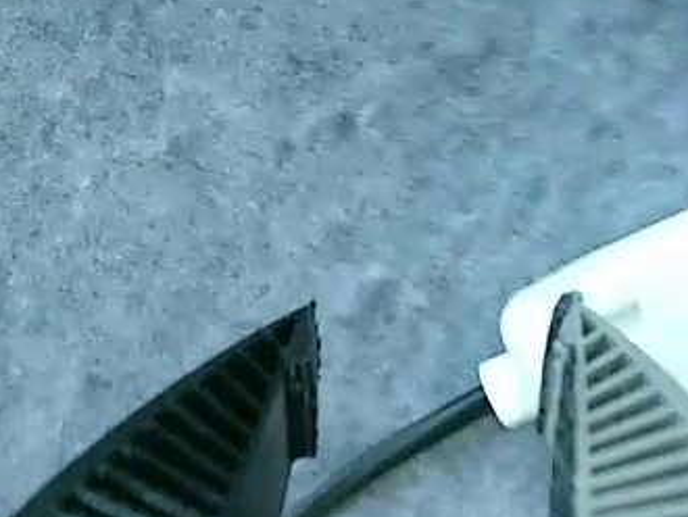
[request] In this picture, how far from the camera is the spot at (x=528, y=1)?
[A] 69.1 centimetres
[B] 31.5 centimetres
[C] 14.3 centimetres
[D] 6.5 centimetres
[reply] C
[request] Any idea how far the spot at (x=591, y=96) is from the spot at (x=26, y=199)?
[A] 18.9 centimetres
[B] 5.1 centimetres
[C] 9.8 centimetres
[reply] C
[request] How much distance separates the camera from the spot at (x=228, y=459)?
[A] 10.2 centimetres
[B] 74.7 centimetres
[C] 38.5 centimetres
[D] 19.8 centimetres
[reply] A
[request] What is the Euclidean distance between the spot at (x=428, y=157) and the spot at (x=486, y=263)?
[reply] 2.1 centimetres
